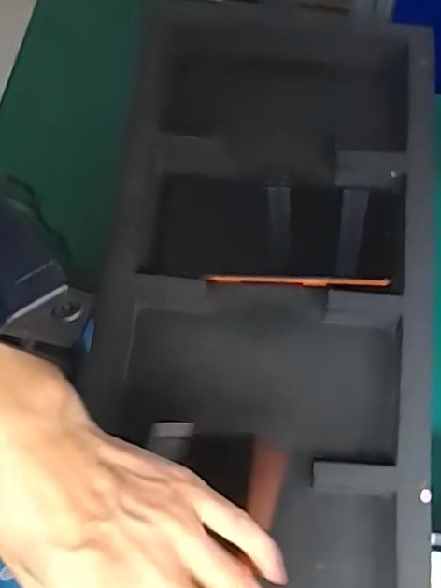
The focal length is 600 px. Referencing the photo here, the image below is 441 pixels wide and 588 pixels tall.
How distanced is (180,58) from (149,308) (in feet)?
0.723

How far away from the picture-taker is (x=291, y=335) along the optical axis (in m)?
0.409

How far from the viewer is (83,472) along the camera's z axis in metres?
0.238

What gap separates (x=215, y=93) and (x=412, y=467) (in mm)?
344

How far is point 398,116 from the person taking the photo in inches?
18.56

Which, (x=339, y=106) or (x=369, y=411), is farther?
(x=339, y=106)

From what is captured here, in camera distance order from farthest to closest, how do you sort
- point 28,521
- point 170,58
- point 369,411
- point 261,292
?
point 170,58
point 261,292
point 369,411
point 28,521

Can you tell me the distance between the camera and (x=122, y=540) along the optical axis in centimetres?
22.4

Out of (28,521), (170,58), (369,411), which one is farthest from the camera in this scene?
(170,58)

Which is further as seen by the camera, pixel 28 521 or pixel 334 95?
pixel 334 95

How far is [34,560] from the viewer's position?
0.739 ft

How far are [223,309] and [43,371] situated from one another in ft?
0.603

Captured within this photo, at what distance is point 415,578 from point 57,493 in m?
0.210

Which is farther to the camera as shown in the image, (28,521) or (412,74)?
(412,74)

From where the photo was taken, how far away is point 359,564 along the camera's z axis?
32.4 cm

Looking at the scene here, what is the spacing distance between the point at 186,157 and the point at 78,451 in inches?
11.05

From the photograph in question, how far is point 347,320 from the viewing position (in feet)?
1.330

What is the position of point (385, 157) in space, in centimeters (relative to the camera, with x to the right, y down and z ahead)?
(11.7, -9.3, 43.4)

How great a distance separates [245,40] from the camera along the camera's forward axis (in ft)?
1.624

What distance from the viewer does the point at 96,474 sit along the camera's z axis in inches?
9.46

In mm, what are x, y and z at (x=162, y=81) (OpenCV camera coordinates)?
(-46, -170, 537)

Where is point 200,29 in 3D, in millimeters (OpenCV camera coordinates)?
(-13, -199, 506)

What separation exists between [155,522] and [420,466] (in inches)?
7.19
